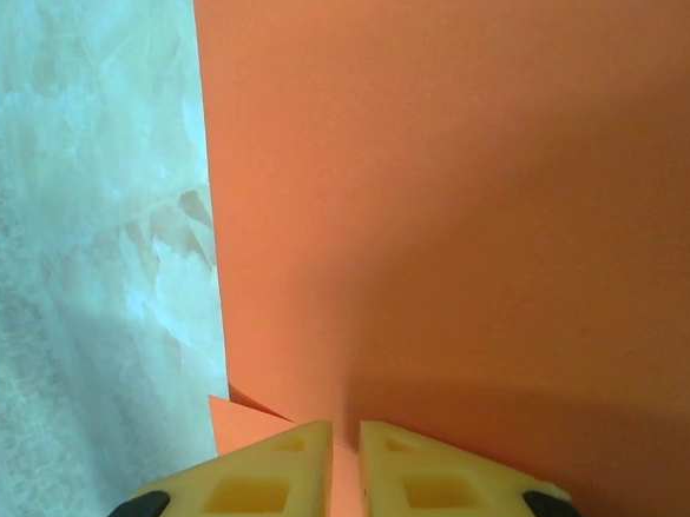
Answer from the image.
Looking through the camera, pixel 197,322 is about 5.1 inches away.
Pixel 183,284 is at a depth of 5.1 inches.
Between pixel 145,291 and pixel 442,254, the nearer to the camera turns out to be pixel 442,254.
